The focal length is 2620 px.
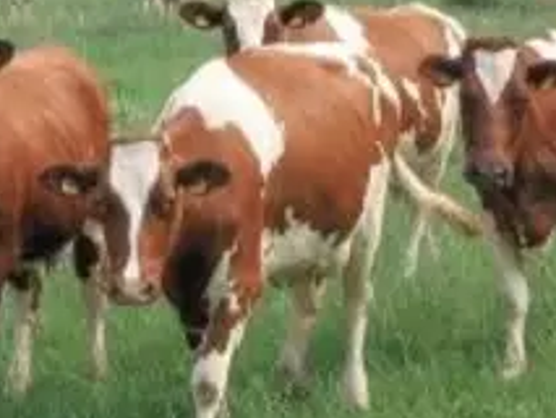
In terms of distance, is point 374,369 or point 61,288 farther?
point 61,288

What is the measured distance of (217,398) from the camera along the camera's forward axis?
10632 mm

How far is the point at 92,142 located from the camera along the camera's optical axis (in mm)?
13776

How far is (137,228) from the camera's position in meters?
10.4

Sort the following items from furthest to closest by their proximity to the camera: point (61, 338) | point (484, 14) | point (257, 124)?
point (484, 14)
point (61, 338)
point (257, 124)

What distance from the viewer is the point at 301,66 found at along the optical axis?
40.1 ft

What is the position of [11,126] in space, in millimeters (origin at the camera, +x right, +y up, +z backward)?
(-1299, 402, -12823)

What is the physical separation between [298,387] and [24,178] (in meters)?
1.81

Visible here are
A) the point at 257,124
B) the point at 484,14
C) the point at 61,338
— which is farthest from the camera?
the point at 484,14

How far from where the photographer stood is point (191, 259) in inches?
434

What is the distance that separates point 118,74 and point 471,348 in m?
13.5

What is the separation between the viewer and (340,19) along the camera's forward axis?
50.9 ft

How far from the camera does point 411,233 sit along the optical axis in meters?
16.0

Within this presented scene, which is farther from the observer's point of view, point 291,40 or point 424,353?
point 291,40

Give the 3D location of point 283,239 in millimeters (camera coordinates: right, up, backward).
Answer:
(24, -133, -11665)

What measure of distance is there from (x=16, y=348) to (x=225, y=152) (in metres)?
2.19

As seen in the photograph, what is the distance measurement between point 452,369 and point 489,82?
1.39 m

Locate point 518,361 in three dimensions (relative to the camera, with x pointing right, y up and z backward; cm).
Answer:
(110, -70, -1196)

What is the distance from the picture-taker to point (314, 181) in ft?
38.6

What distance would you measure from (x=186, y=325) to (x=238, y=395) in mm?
658

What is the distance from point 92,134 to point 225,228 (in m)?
2.97

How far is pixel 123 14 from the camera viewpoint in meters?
34.9
